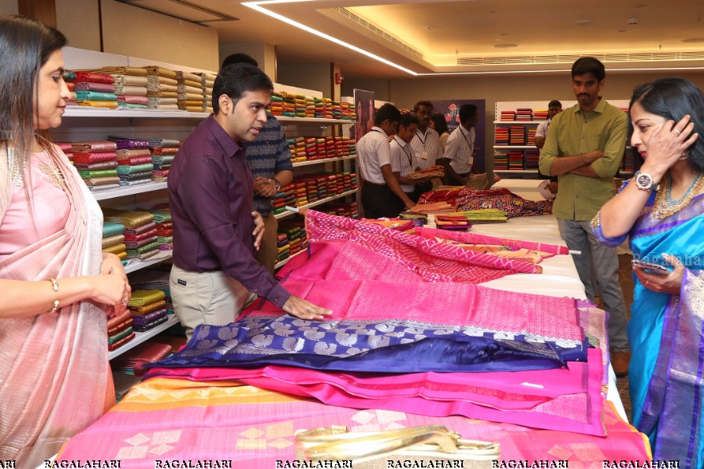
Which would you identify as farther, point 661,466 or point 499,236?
point 499,236

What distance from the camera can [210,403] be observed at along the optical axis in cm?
155

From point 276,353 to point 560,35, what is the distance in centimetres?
959

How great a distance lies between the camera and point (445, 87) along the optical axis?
1408 cm

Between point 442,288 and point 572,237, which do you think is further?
point 572,237

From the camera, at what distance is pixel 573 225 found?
386 centimetres

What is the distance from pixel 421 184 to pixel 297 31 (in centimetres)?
205

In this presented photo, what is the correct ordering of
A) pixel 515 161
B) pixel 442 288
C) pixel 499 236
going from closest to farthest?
pixel 442 288 < pixel 499 236 < pixel 515 161

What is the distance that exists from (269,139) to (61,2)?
5.44 feet

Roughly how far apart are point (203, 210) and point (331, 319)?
1.98ft

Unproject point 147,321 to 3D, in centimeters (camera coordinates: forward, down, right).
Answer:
(368, 51, -120)

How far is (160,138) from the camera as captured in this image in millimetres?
4533

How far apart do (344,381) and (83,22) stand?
3.86m

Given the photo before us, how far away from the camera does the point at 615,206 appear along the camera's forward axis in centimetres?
189

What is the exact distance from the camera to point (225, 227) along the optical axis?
2222 mm

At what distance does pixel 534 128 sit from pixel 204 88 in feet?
26.2

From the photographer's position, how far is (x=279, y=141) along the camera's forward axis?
163 inches

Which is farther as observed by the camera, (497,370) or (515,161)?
(515,161)

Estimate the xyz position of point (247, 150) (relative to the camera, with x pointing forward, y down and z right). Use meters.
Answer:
(3.98, -0.54, -0.66)

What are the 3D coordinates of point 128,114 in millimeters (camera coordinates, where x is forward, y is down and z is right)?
(3566, -680, -1265)

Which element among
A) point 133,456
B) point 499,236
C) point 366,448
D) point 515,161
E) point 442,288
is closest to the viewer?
point 366,448

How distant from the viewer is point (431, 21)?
8587 mm

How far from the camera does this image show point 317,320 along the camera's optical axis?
6.54 feet
